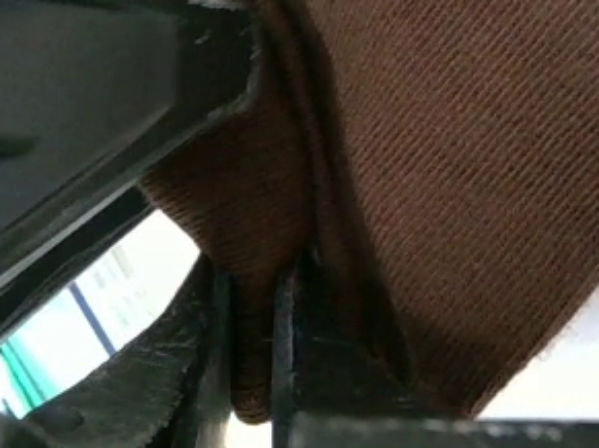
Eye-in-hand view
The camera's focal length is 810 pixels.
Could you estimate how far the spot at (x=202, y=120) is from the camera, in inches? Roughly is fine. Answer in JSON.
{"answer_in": 4}
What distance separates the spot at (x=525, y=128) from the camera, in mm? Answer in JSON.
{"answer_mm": 97}
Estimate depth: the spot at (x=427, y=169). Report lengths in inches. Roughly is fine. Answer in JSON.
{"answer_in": 4}
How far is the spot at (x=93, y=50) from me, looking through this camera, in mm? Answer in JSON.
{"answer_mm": 102}
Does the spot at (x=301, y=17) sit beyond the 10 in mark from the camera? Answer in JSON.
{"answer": false}
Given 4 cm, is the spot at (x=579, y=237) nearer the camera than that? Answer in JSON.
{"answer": false}
